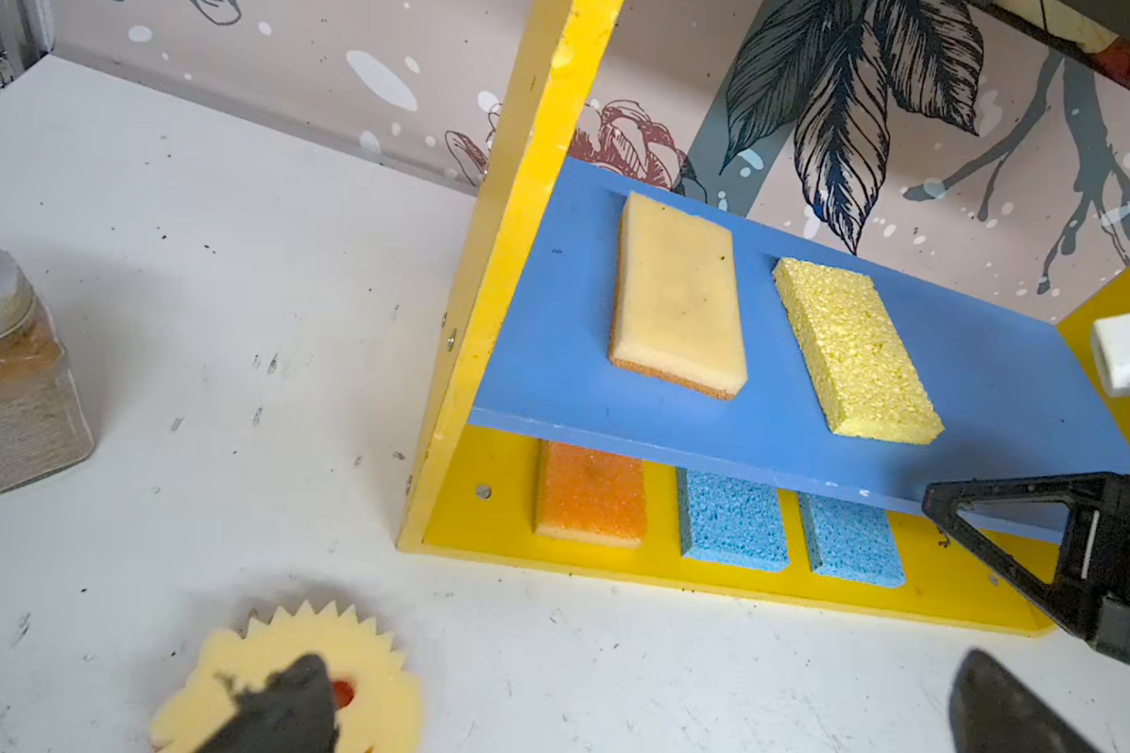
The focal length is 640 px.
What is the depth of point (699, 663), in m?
0.399
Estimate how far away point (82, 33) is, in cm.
52.1
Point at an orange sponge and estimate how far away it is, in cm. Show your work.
Pixel: (589, 493)
Edges: (539, 487), (646, 504)
Span in pixels = sqrt((646 - 539)^2 + (504 - 487)^2) = 108 px
Real span: about 7.0 cm
Distance = focal length * real span / span in pixels = 640 * 7.0 / 108 = 41.5 cm
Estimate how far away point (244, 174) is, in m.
0.492
